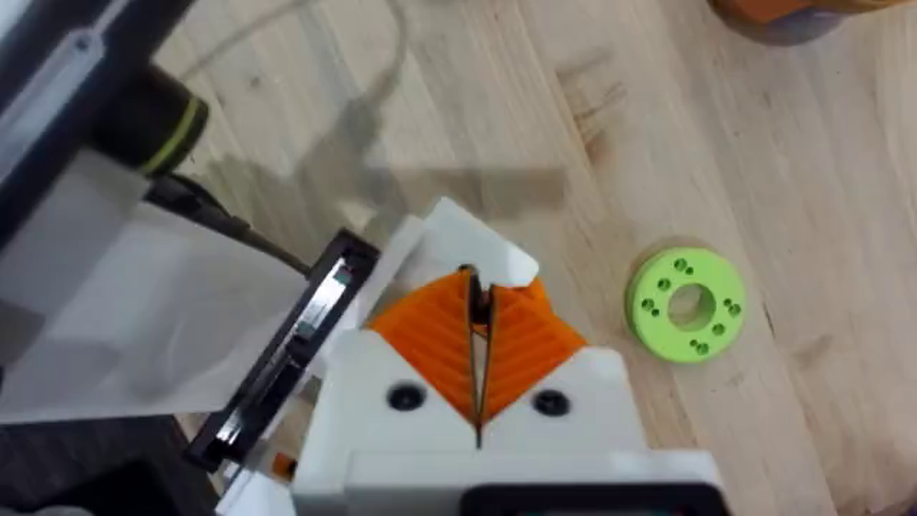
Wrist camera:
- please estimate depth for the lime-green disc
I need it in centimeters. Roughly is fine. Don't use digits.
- Forty centimetres.
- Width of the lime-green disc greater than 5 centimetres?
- Yes.
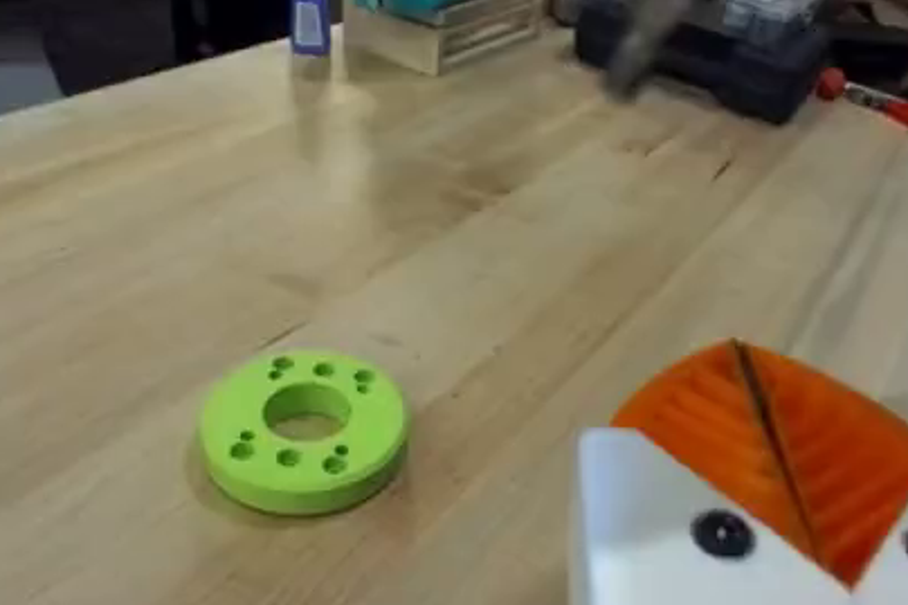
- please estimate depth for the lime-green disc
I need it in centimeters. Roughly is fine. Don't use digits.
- Thirty-three centimetres.
